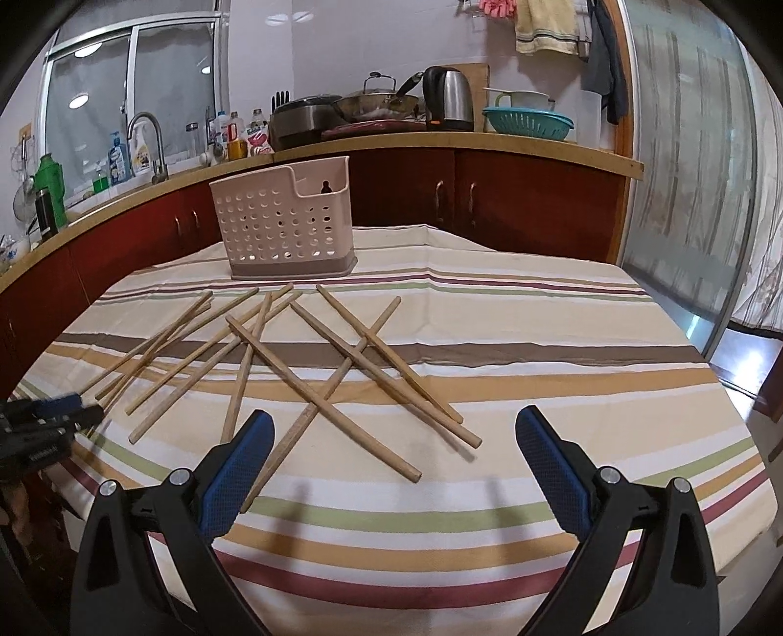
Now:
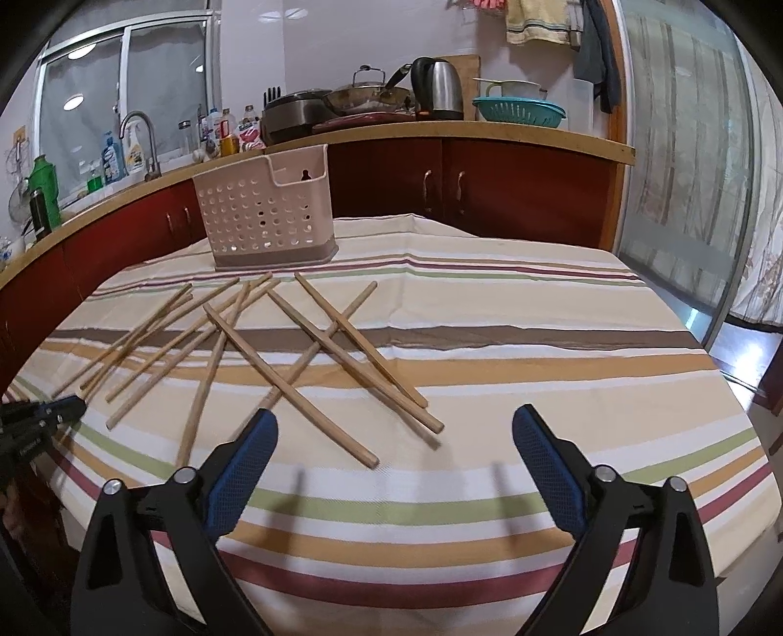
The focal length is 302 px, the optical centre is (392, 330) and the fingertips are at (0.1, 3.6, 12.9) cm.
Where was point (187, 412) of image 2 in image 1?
[220, 428]
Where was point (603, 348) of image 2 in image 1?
[616, 364]
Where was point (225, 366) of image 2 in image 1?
[255, 380]
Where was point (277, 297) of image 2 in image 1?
[302, 309]
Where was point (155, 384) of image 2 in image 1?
[180, 397]
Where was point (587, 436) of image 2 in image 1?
[601, 448]
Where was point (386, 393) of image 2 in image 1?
[423, 409]
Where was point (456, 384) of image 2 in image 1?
[486, 400]
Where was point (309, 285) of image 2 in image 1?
[333, 299]
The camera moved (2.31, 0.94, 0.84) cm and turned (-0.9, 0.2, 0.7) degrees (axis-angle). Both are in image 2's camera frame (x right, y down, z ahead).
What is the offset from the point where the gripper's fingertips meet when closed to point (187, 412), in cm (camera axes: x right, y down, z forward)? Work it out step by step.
Match in image 1: (220, 428)
Lens distortion: too large to triangulate
Estimated depth ≈ 17.2 cm
Right of the camera ≈ -14.6 cm
Down from the camera ≈ 5.8 cm
From the fingertips = (right, down, depth) − fingertips = (-14.6, 5.8, 17.2) − (0.1, 3.6, 12.9) = (-14.7, 2.2, 4.3) cm
Would the fingertips close on that exact spot? no
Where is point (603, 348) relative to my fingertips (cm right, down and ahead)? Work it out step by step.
Match in image 1: (616, 364)
Lens distortion: too large to triangulate
Estimated depth ≈ 20.3 cm
Right of the camera ≈ 17.3 cm
Down from the camera ≈ 1.5 cm
From the fingertips = (right, down, depth) − fingertips = (17.3, 1.5, 20.3) − (0.1, 3.6, 12.9) = (17.2, -2.1, 7.4) cm
Would the fingertips close on that exact spot? no
